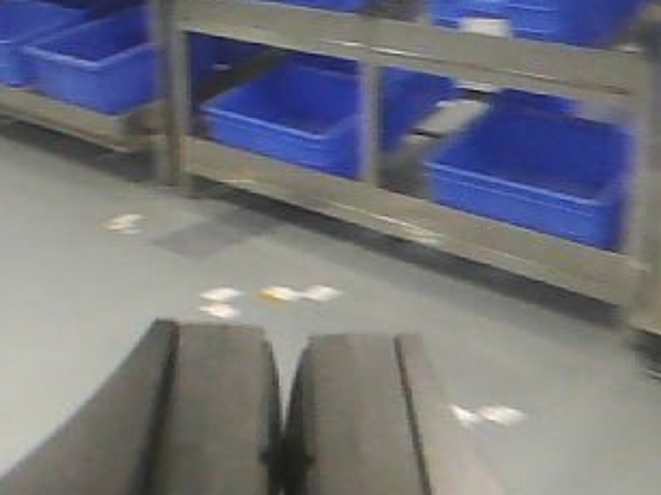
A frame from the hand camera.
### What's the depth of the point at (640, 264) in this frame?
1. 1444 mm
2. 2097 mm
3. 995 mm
2

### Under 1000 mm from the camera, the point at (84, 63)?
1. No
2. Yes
1

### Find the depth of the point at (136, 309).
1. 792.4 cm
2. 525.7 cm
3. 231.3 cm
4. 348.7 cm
3

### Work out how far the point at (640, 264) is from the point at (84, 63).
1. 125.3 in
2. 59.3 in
2

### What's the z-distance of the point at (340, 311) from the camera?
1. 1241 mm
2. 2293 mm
2

